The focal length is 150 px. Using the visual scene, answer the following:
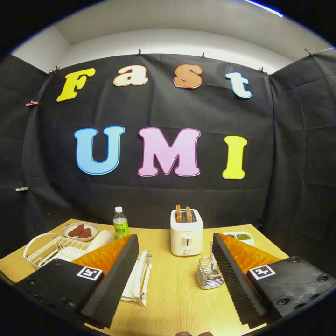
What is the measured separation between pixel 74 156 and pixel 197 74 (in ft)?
3.314

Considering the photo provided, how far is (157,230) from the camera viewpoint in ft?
2.460

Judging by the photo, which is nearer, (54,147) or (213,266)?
(213,266)

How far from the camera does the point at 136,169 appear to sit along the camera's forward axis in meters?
0.843

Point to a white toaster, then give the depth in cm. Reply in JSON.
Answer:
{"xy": [186, 233], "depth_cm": 48.8}

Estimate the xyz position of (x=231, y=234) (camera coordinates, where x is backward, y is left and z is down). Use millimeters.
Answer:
(-628, -301, 368)

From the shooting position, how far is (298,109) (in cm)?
62.4

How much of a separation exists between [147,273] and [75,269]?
461 millimetres

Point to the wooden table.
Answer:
(174,289)

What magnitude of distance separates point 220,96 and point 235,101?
10.8 cm

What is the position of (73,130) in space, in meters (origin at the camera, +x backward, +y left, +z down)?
(-0.819, 0.613, -0.285)

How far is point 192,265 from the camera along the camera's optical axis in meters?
0.447

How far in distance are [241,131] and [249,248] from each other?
3.039 feet

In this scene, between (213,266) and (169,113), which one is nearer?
(213,266)

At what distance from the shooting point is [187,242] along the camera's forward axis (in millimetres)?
483

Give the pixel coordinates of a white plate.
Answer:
(100, 240)

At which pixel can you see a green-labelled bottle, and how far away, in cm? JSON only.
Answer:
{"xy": [120, 223], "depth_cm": 56.2}

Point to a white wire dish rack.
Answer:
(51,249)

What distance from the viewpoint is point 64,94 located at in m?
0.809

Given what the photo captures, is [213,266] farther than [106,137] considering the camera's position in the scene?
No

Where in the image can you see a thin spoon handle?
(211, 256)

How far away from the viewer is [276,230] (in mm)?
767

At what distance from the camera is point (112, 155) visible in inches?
32.84
